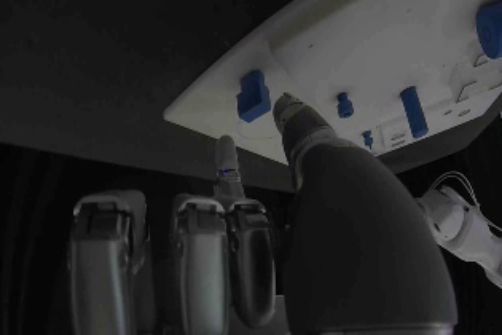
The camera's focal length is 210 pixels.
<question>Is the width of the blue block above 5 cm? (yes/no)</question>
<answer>no</answer>
